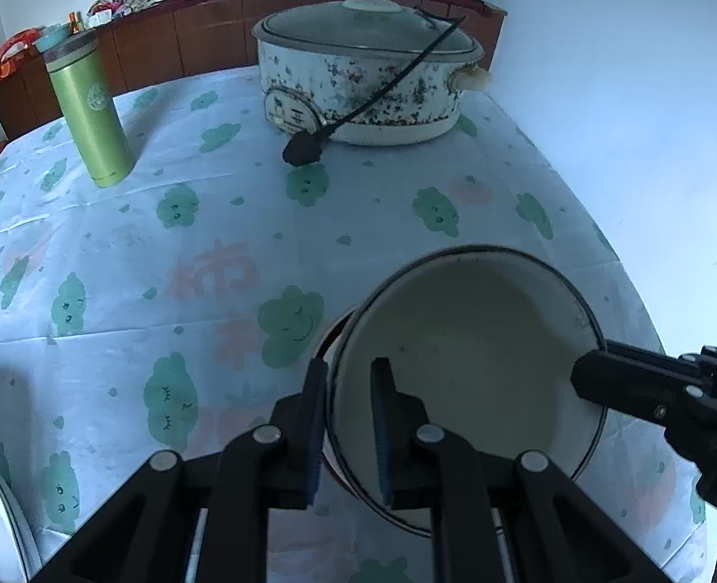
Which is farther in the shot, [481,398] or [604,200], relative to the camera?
[604,200]

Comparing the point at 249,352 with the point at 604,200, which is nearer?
the point at 249,352

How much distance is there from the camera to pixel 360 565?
161 mm

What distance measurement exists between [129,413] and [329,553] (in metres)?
0.166

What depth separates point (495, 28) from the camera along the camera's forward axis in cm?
158.8

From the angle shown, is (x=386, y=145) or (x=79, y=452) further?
(x=386, y=145)

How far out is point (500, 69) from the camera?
176.4 centimetres

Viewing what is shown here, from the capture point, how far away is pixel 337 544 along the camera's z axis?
16.8cm

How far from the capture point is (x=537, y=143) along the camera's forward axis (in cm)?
166.1

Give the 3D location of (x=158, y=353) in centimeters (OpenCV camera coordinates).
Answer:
(-14.9, 4.7, 21.9)

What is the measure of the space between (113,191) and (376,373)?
370 mm

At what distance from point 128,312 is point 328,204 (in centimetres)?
20.4

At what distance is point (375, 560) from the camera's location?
164 millimetres

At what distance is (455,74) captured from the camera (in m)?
0.292

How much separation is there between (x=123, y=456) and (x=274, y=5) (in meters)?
2.064

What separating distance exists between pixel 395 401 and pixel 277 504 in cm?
4.3

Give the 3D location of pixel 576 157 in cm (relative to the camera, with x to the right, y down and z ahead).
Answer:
(113.2, -68.0, 139.1)

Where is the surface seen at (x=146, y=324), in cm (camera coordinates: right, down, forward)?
(-16.5, 2.7, 22.9)

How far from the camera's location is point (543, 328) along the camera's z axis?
0.124 m

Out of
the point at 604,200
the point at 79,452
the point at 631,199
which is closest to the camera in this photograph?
the point at 79,452

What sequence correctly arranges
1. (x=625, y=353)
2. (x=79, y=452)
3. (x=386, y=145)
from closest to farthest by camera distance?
(x=625, y=353)
(x=79, y=452)
(x=386, y=145)

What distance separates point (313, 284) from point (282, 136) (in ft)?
0.688

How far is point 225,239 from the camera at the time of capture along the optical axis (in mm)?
278
